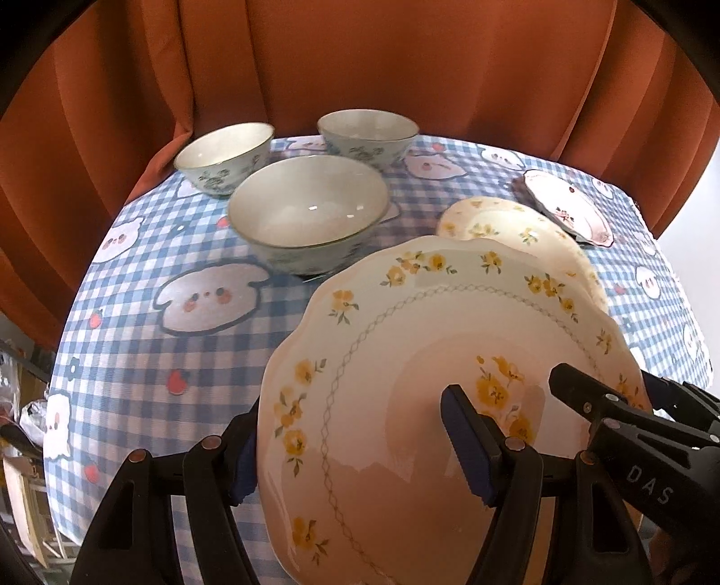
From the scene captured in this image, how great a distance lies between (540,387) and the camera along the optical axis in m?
0.130

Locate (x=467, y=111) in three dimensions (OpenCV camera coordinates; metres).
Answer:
(0.191, -0.369, 0.377)

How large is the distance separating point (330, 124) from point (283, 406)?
0.356 m

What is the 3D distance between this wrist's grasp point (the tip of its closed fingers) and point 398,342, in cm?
2.8

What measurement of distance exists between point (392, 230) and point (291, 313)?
140mm

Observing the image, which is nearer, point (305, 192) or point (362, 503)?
point (362, 503)

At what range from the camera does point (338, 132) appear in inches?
12.40

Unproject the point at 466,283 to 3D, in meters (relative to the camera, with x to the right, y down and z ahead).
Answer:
(0.060, -0.018, 0.150)

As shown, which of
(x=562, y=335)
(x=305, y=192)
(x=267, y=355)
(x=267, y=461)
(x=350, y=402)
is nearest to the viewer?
(x=267, y=461)

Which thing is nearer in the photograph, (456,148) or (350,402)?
(350,402)

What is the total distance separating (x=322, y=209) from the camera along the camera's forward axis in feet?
0.792

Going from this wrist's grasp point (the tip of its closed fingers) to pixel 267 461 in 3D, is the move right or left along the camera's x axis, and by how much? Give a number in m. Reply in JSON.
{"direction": "left", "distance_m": 0.030}

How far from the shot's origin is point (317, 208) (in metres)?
0.242

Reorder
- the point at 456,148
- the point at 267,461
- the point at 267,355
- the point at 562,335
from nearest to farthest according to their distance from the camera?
the point at 267,461 → the point at 562,335 → the point at 267,355 → the point at 456,148

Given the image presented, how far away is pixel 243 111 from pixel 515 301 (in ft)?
1.509

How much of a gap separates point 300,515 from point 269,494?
0.014m

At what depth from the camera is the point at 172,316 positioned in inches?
8.43

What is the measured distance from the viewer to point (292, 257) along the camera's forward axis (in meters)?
0.174

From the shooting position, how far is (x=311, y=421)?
0.098m

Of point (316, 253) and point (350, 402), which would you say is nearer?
point (350, 402)

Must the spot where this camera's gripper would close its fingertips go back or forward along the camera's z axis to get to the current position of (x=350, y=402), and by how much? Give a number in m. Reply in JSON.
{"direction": "back", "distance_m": 0.019}

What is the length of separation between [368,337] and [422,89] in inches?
17.79

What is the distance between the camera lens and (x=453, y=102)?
14.23 inches

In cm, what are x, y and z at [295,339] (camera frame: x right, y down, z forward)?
(-2.5, 0.9, 10.4)

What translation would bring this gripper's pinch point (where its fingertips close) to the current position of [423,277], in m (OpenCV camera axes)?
(0.033, -0.054, 0.013)

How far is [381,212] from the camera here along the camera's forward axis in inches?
7.20

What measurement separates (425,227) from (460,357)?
0.195m
